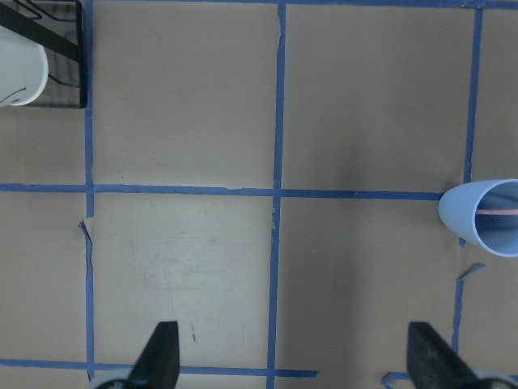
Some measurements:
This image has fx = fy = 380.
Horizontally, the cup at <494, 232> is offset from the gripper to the right.
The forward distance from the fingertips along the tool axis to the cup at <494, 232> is 11.2in.
